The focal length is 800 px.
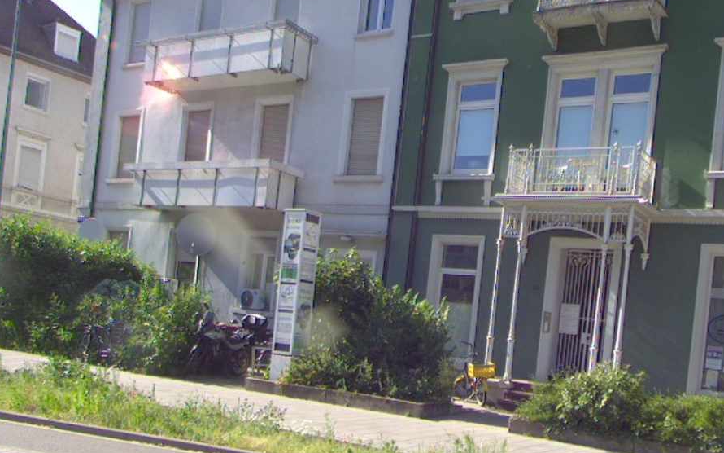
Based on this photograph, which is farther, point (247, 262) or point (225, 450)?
point (247, 262)

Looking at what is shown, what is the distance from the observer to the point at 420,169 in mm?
19673

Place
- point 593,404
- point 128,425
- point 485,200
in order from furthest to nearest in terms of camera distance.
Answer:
1. point 485,200
2. point 593,404
3. point 128,425

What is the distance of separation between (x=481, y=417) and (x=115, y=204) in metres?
16.1

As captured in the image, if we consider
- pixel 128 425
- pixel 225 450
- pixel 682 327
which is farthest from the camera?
pixel 682 327

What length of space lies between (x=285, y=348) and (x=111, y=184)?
13.3 metres

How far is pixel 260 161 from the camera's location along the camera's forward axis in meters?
23.2

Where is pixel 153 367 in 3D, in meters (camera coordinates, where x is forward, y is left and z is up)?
(16.99, 4.38, -2.87)

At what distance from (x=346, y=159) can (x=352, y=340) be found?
6.66 m

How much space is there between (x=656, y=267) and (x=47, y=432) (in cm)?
1190

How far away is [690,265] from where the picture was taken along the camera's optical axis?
1560 cm

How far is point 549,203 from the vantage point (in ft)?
52.9

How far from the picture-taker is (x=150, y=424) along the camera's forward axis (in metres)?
9.18

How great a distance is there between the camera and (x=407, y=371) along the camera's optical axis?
49.4 ft

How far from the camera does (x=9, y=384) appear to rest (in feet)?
39.6

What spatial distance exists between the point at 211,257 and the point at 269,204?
3425 mm

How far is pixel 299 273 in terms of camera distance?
15566mm

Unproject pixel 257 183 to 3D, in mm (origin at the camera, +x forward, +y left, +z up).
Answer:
(21213, 2665, 1010)

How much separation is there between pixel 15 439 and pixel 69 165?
33.5m

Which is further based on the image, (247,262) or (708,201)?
(247,262)

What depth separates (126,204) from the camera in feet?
85.6

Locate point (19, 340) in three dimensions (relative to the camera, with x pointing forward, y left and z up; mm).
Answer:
(19736, 8245, -2690)

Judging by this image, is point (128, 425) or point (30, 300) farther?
point (30, 300)
